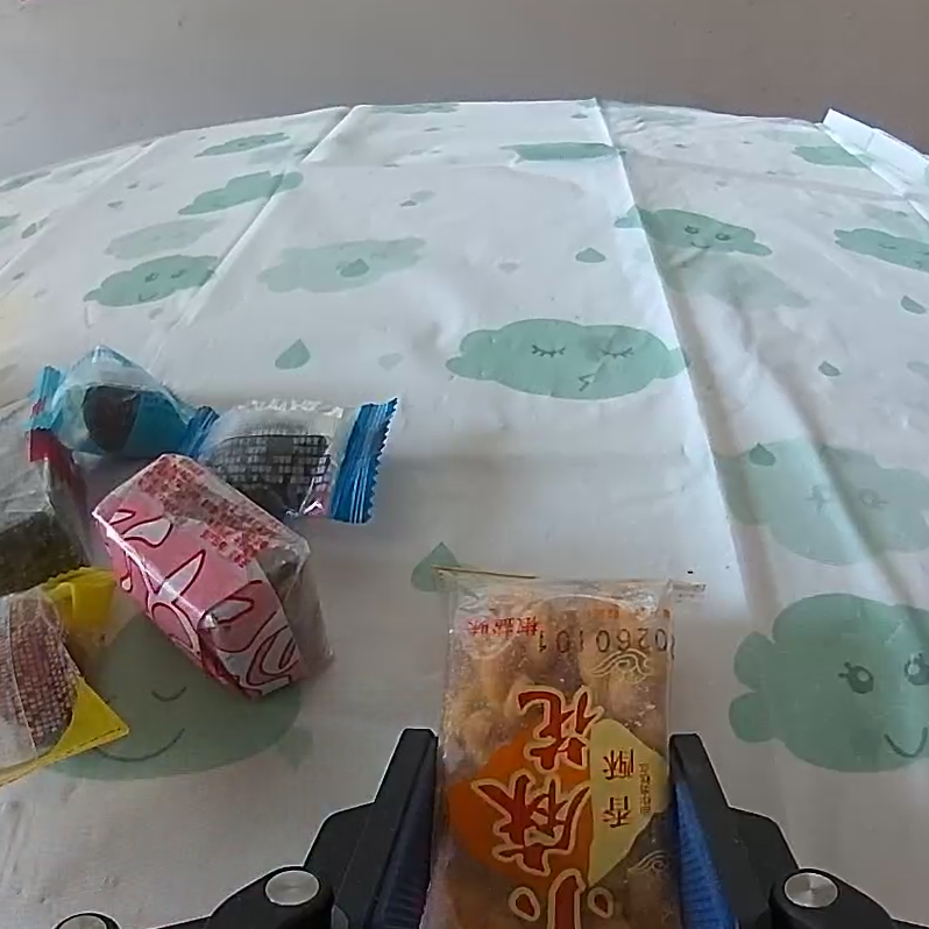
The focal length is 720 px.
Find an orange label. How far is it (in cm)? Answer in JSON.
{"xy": [566, 795], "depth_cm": 10.5}
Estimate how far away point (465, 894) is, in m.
0.10
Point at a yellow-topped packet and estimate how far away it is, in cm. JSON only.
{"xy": [29, 706], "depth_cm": 11.1}
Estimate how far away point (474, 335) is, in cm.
22.2
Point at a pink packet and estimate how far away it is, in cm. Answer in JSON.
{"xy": [224, 580], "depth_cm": 11.8}
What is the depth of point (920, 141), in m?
0.93
